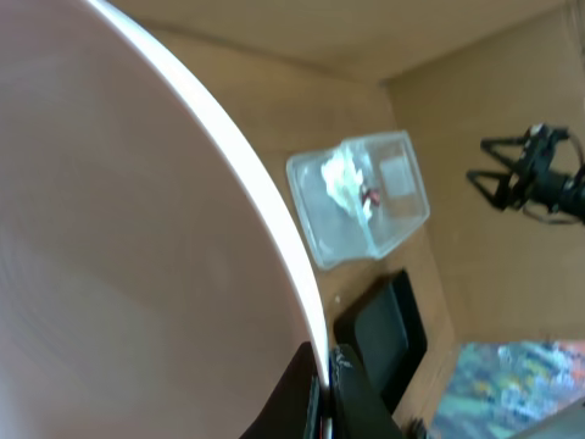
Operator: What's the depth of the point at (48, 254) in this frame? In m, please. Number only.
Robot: 0.137
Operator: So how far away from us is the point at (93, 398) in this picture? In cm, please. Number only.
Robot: 14.5
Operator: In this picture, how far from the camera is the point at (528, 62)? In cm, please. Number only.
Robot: 90.2
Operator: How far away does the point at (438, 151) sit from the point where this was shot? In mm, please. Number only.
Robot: 1065
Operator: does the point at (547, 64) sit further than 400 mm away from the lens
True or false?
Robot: True
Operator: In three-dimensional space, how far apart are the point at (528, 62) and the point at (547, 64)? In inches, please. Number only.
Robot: 1.7
